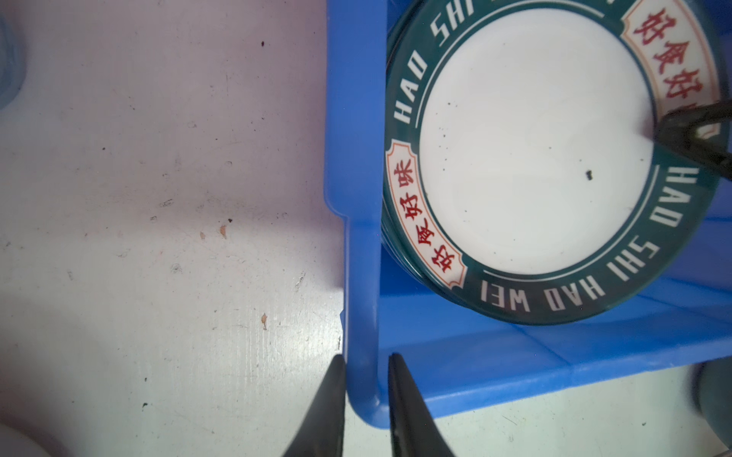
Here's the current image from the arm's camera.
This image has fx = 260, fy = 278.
How far ahead, along the approach direction, is the plate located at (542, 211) from the gripper fingers?
Answer:
approximately 8.5 cm
my fingertips and the bright blue rectangular plastic bin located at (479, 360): how far apart?
Answer:
approximately 6.2 cm
The plate sits on which side of the fingers, left or right?
Answer:
right
